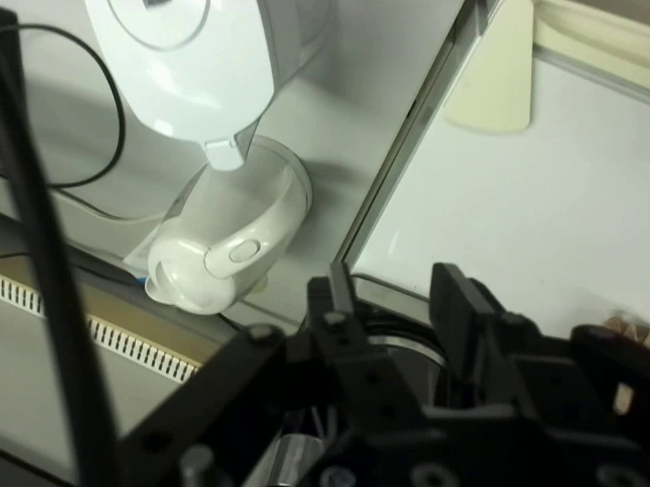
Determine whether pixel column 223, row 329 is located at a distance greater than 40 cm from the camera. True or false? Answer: true
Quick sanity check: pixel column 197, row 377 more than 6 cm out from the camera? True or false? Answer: true
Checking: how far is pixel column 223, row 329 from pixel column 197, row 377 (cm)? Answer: It's about 79.8 cm.
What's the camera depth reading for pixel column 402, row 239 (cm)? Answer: 55.1 cm or so.
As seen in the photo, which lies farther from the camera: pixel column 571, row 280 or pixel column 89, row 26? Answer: Pixel column 89, row 26 sits farther back.
